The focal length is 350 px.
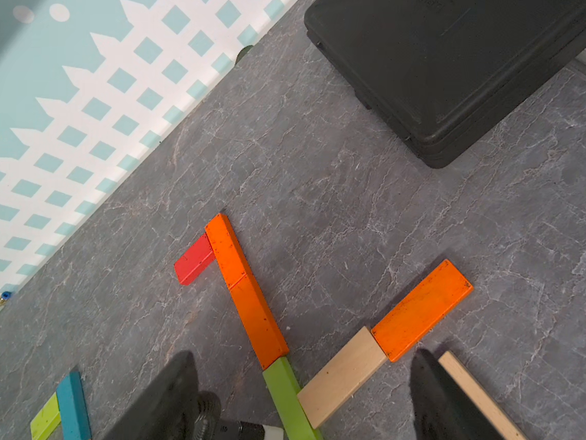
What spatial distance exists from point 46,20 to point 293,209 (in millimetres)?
388

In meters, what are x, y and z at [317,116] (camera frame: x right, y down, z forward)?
(0.031, -0.123, 0.420)

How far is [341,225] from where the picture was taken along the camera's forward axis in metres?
0.369

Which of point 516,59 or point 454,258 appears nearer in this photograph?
point 516,59

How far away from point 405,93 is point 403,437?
0.268 m

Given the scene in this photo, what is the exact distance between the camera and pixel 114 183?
25.88 inches

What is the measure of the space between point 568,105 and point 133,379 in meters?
0.554

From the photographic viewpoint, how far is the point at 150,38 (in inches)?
19.68

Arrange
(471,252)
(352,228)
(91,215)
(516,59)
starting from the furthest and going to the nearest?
(91,215), (352,228), (471,252), (516,59)

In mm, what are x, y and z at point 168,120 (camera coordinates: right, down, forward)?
(-222, -168, 612)

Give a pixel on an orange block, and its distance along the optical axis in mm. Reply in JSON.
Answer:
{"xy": [423, 310], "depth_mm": 295}

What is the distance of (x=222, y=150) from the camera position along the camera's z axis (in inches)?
19.49

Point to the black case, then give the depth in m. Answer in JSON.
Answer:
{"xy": [459, 26], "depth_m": 0.283}

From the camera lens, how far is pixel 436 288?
11.55 inches

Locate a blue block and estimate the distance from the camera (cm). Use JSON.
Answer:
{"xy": [72, 403], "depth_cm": 49.7}

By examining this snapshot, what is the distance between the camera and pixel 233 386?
39.1 centimetres

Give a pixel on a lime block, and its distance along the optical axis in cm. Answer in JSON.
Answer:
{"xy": [46, 417], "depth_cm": 51.6}

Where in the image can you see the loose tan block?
(497, 417)

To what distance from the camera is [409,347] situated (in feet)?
0.987

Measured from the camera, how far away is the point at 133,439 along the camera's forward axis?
0.233ft

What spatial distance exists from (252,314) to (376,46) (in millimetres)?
289

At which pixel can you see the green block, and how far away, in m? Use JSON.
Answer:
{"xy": [292, 407], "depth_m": 0.340}

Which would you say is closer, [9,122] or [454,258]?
[454,258]
